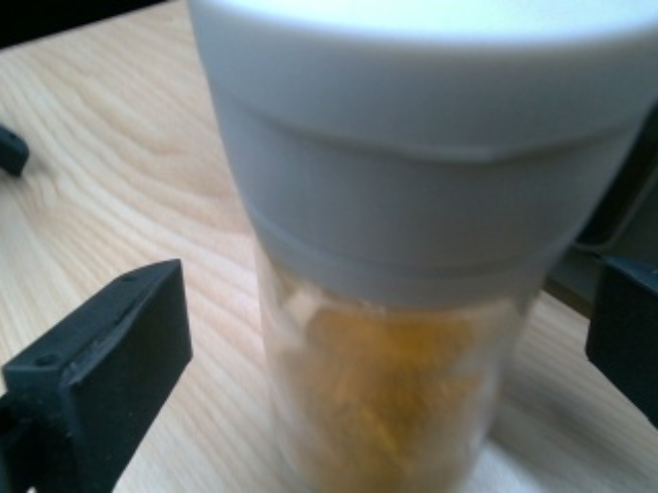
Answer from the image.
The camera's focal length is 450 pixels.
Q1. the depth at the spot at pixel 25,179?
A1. 20.7 centimetres

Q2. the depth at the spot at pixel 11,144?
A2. 20.2 centimetres

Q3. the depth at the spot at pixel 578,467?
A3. 10.8 centimetres

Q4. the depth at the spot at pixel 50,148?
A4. 22.1 centimetres

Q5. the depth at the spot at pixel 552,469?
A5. 10.9 centimetres

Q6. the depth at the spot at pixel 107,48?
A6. 29.3 centimetres

